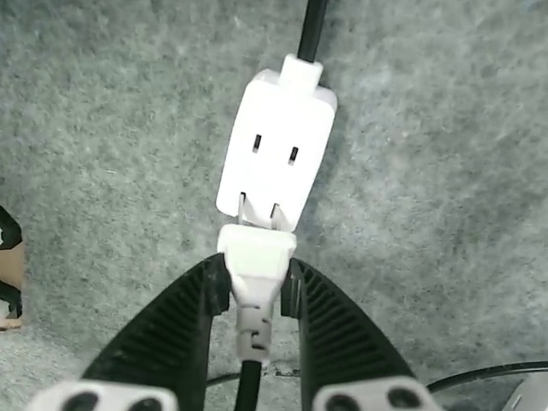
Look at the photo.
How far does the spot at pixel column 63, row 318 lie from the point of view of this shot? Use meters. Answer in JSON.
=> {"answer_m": 0.217}
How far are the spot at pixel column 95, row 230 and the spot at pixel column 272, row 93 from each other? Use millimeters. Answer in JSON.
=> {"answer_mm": 112}
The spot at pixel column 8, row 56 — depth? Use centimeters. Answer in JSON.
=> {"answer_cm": 14.3}
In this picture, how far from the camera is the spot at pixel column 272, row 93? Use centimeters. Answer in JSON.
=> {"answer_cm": 11.6}
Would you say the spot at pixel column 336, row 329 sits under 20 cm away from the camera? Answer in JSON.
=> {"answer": true}
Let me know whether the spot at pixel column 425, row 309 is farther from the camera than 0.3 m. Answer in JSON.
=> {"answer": false}
